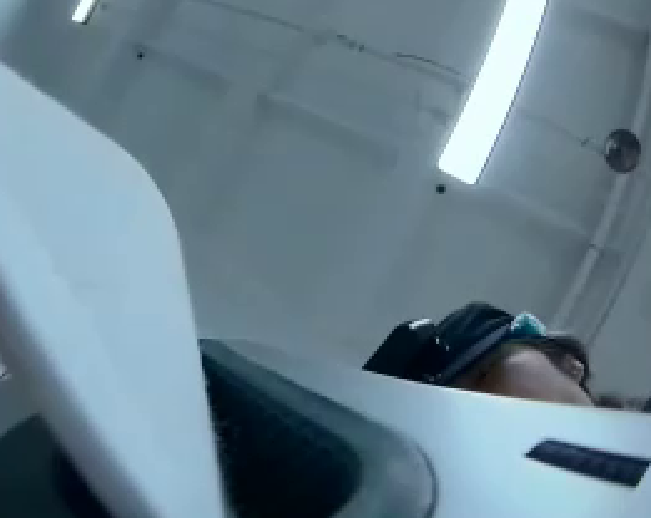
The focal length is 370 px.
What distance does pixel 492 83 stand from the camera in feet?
5.206

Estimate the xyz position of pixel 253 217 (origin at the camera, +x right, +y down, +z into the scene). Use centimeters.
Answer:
(-52.7, -29.6, 278.0)

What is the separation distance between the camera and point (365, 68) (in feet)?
8.367

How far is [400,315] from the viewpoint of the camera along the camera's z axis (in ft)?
8.388

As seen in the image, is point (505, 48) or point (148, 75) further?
point (148, 75)

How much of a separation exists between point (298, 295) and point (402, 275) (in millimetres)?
713

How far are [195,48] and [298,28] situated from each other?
37.41 inches

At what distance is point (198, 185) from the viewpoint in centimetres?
285.2

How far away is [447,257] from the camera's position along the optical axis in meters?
2.475

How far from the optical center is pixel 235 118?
9.078 feet

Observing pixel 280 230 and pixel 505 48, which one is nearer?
pixel 505 48

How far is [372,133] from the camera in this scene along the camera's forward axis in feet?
8.410

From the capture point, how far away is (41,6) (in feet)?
8.113

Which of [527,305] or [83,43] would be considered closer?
[527,305]

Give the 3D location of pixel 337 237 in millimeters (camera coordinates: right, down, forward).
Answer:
(87, -141, 2645)

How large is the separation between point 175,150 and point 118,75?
1.101m

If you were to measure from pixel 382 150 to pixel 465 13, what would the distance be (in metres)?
1.176

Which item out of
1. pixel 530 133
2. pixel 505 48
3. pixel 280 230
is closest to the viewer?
pixel 505 48

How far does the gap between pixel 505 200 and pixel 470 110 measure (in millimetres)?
926

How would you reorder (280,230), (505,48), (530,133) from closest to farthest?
(505,48)
(530,133)
(280,230)

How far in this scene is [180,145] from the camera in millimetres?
2865

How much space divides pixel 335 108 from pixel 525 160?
4.268 ft

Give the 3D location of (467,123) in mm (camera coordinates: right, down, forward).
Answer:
(647, -560, 1623)
